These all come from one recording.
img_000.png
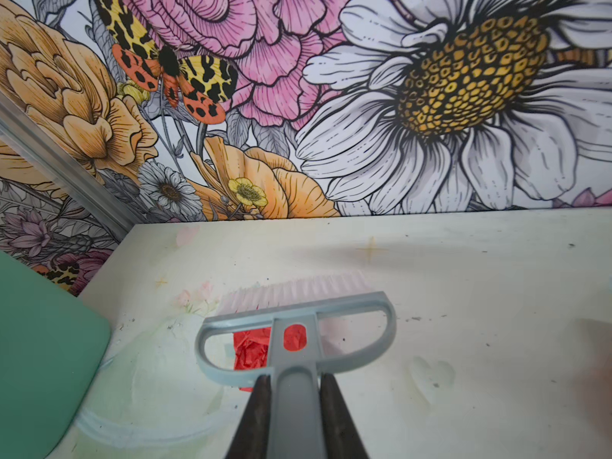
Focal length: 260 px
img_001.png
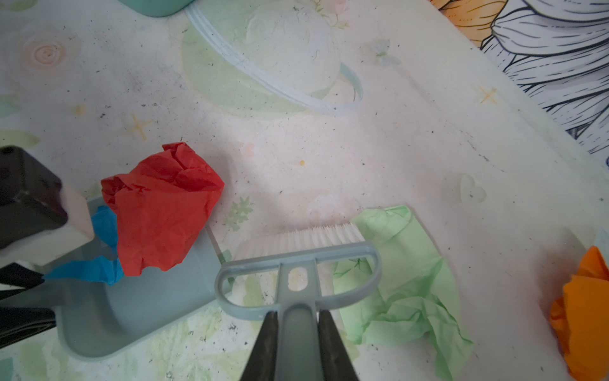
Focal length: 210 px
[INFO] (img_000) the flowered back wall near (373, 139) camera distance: 28.0 cm
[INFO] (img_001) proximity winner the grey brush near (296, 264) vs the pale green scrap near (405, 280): The grey brush
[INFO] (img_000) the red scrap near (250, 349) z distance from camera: 23.3 cm
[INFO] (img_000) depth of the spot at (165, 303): 36.5 cm
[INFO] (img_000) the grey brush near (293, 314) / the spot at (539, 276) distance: 23.5 cm
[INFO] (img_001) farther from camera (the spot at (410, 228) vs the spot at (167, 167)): The spot at (410, 228)
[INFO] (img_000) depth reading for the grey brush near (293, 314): 11.9 cm
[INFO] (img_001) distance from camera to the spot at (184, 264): 19.7 cm
